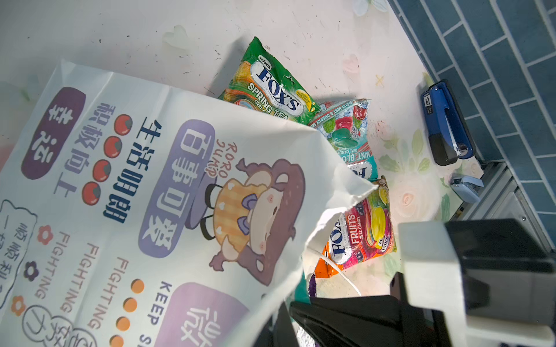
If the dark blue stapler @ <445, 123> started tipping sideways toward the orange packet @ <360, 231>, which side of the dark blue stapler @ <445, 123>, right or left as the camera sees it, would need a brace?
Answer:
left
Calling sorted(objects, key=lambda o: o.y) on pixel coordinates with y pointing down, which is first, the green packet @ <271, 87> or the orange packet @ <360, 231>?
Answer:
the green packet
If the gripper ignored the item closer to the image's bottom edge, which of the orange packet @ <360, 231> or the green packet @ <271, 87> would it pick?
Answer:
the green packet
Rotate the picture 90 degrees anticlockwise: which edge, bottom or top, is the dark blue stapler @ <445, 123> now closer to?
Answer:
top
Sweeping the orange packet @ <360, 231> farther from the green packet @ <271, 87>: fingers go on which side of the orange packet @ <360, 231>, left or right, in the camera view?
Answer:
left
